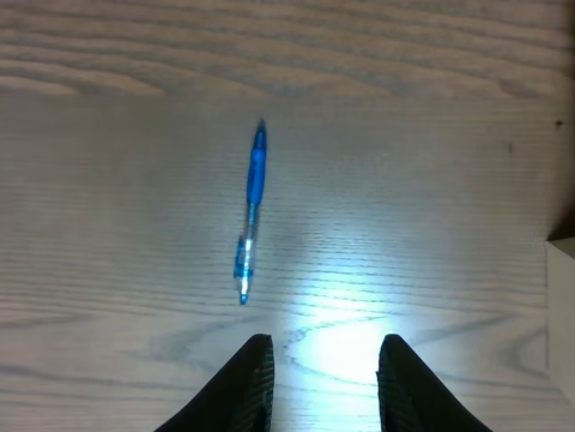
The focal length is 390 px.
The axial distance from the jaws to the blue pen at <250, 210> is 19.9 cm.
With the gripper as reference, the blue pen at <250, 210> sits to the left.
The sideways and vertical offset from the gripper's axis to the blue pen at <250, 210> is 5.4 cm left and 5.5 cm down.
